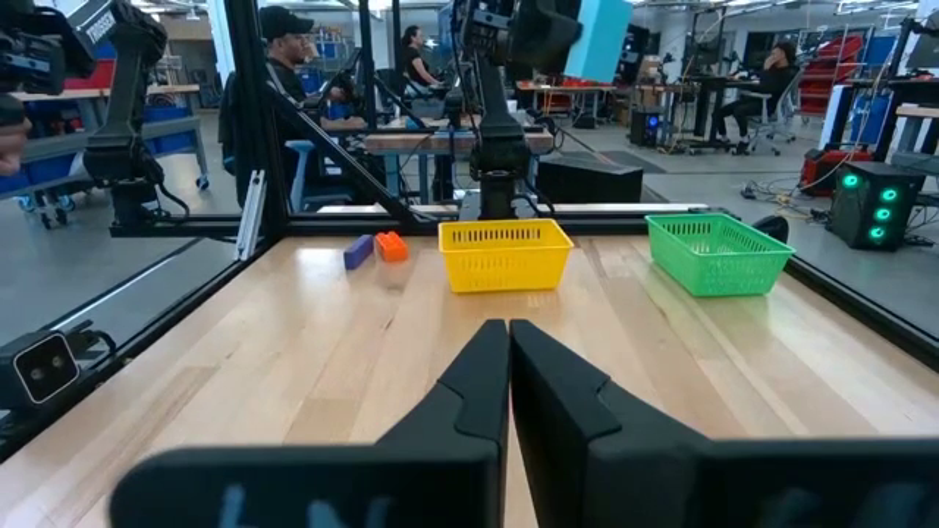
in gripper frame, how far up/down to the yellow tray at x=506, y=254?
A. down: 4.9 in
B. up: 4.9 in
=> A
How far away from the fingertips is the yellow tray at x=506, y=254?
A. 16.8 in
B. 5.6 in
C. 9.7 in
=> A
